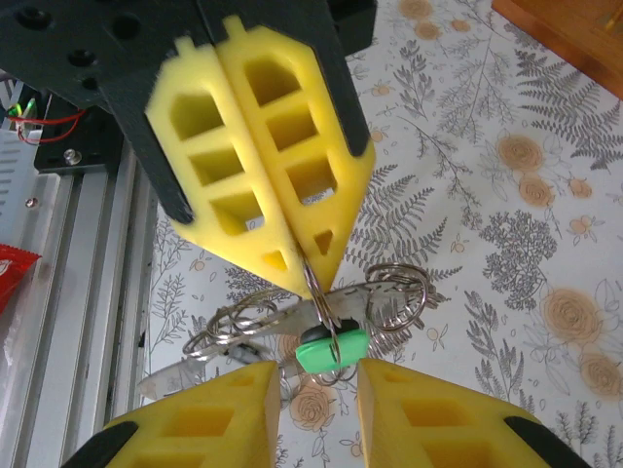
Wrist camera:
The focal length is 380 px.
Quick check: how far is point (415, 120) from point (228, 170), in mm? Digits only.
301
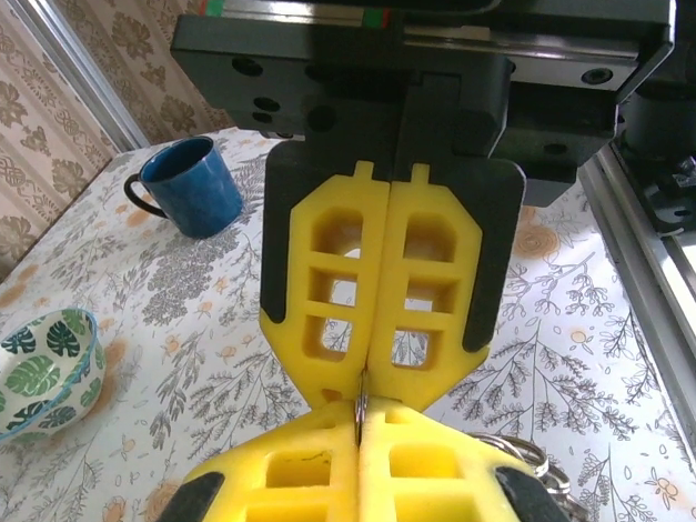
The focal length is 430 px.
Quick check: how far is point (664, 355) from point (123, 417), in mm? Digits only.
394
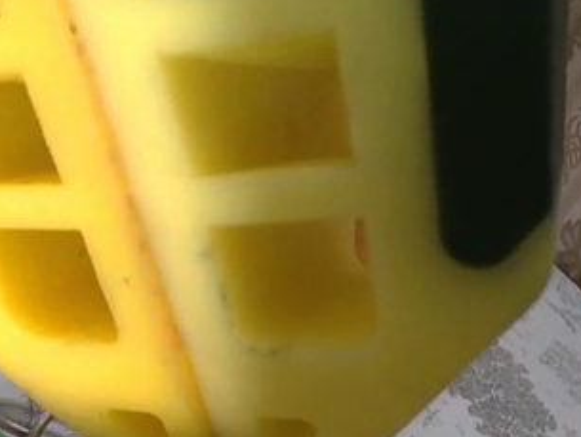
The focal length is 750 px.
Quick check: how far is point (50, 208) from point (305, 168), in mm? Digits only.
17
